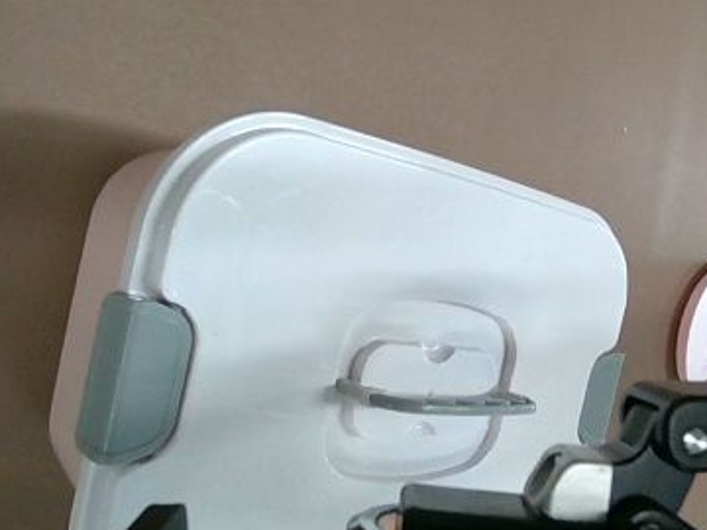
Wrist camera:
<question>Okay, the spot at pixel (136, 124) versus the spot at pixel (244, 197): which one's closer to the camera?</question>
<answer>the spot at pixel (244, 197)</answer>
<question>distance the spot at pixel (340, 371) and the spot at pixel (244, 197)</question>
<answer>9.8 centimeters</answer>
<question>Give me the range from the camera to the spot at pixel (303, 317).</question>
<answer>34.6 centimeters</answer>
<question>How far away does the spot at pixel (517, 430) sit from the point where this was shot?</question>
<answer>45.0 centimeters</answer>
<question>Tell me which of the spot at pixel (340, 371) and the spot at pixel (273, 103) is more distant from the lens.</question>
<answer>the spot at pixel (273, 103)</answer>
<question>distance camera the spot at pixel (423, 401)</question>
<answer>38.9 centimeters</answer>
